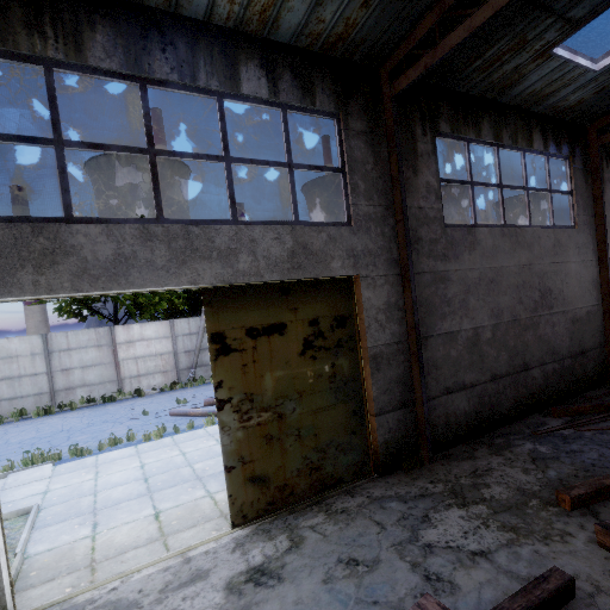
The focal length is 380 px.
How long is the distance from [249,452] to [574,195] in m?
11.4

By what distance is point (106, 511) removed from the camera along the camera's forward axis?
7.46 metres

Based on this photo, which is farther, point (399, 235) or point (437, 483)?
point (399, 235)

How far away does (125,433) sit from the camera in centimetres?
1309

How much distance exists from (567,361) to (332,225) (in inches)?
321

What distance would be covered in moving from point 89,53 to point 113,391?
59.6 ft

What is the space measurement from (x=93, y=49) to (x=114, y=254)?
8.93ft

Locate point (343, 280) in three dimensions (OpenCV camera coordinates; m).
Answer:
(0.76, -0.44, 7.24)

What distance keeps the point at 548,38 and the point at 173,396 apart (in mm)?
18636

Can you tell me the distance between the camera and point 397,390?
7.39m

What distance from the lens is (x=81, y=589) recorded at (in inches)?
204

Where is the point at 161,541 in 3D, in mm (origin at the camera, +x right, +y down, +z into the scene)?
(-2310, 3854, 6133)

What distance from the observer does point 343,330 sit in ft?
23.5

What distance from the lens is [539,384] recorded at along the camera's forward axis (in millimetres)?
9569

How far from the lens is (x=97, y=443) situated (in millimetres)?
12240

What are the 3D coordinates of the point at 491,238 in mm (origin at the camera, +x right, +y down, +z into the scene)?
(4493, -1557, 8993)

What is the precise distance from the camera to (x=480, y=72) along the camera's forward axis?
323 inches

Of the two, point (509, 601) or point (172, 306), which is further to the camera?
point (172, 306)

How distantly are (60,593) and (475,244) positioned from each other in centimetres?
971

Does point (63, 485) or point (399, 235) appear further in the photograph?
point (63, 485)

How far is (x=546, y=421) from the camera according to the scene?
883cm

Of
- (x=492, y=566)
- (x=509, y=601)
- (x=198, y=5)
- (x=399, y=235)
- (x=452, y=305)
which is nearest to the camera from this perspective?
(x=509, y=601)

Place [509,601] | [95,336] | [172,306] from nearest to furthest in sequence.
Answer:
[509,601] → [95,336] → [172,306]
